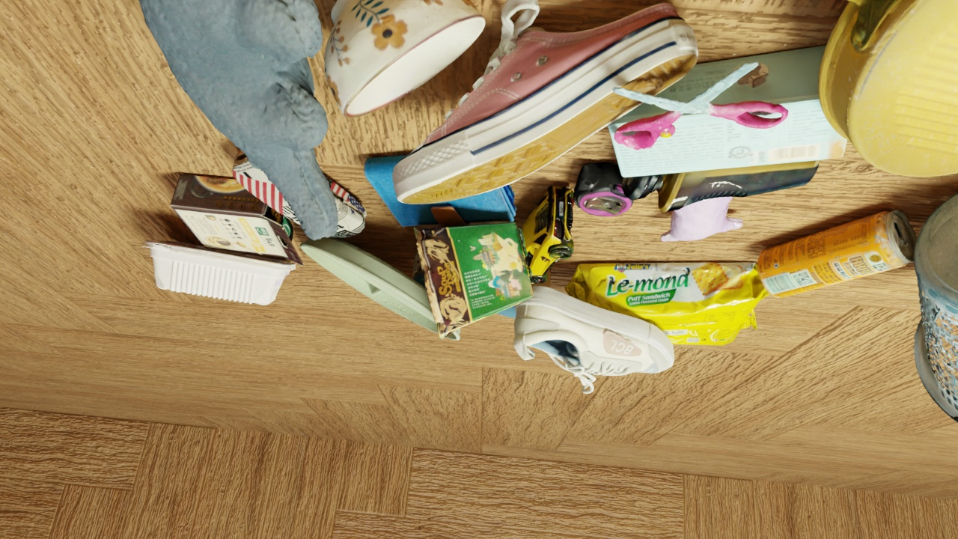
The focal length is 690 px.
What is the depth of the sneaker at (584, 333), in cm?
83.8
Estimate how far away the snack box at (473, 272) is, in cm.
72.3
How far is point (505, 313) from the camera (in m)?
0.834
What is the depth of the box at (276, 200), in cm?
72.2
